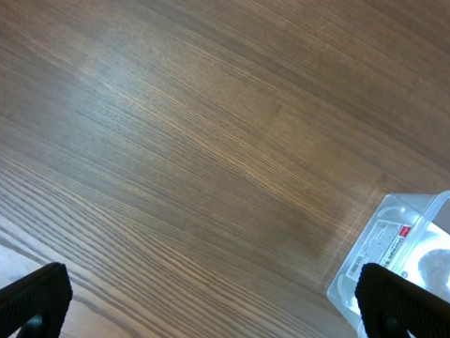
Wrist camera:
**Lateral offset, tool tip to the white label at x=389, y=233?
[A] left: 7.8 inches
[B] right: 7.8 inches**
[B] right: 7.8 inches

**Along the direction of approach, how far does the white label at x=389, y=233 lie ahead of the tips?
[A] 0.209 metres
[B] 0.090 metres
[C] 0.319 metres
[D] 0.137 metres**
[A] 0.209 metres

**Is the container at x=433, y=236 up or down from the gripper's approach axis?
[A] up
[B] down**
[B] down

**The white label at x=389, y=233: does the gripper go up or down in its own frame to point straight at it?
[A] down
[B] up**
[A] down

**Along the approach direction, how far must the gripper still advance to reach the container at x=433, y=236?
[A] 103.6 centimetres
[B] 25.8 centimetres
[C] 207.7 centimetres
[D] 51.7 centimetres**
[B] 25.8 centimetres

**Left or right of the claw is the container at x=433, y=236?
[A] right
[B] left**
[A] right

